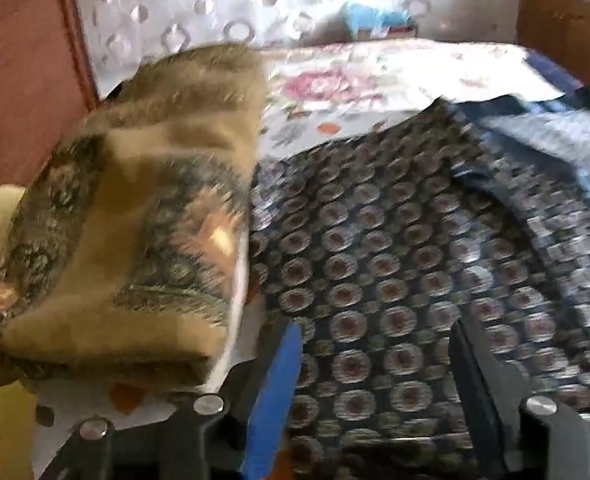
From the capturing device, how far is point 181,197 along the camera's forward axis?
195 mm

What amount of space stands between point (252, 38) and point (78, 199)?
1918 mm

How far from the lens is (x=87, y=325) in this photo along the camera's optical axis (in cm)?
15.2

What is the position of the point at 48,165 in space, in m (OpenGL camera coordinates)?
(-0.195, 0.055, -0.270)

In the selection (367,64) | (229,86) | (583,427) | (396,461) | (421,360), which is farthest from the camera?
(367,64)

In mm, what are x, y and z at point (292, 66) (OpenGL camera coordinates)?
(-25, 535, -1182)

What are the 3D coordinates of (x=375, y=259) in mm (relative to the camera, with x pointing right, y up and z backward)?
(44, -11, -219)

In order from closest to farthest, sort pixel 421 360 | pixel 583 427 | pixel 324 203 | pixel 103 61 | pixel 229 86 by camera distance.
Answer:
pixel 583 427 → pixel 421 360 → pixel 324 203 → pixel 229 86 → pixel 103 61

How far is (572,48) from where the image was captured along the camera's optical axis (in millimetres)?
1463

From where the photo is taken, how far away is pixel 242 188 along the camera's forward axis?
230 millimetres

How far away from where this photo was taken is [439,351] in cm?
17.4

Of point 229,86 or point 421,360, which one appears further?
point 229,86

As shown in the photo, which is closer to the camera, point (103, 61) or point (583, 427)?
point (583, 427)

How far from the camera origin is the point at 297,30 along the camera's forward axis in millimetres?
1871

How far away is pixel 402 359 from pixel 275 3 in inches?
79.17

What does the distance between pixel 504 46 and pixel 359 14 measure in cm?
77.8

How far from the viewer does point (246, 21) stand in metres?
1.817

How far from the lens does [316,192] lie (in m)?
0.264

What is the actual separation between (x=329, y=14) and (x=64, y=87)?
141.4cm

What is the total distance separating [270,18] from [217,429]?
208.4cm

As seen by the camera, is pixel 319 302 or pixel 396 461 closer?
pixel 396 461

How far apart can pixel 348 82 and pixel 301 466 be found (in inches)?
42.25

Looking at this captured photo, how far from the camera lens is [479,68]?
43.62 inches
